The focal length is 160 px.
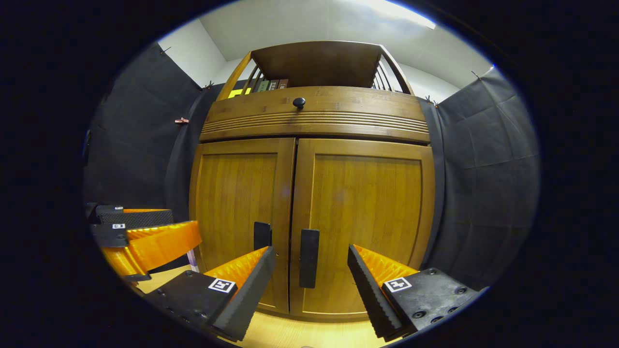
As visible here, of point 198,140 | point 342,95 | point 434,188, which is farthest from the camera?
point 198,140

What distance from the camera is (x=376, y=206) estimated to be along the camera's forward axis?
0.259 meters

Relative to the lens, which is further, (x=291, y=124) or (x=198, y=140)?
(x=198, y=140)

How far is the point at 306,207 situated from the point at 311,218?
24mm

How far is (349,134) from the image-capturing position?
0.287 meters

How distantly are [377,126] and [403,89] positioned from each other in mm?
234

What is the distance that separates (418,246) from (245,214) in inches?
14.40

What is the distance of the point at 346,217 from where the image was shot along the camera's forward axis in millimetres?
266

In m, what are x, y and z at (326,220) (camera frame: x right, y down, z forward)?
(0.029, 0.089, 0.272)

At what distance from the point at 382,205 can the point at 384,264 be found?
0.590 feet

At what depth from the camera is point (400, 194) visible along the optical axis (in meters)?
0.254

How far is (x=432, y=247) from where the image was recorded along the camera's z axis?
2.486 feet

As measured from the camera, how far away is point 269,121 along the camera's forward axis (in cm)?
31.7

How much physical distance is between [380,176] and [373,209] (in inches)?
2.74

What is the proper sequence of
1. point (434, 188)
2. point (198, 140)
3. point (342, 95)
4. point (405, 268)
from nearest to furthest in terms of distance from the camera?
point (405, 268), point (434, 188), point (342, 95), point (198, 140)

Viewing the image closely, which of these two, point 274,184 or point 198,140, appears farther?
point 198,140

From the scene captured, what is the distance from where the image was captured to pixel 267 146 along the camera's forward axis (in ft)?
1.007

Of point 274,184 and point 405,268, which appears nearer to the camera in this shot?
point 405,268

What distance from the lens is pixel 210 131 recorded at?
33.5cm

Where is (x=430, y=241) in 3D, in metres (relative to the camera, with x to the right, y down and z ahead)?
(0.849, 0.512, 0.768)

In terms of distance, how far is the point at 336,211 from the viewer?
270mm

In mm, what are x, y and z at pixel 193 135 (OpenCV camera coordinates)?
(-814, -334, 819)

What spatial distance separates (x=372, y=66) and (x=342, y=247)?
83.7 cm
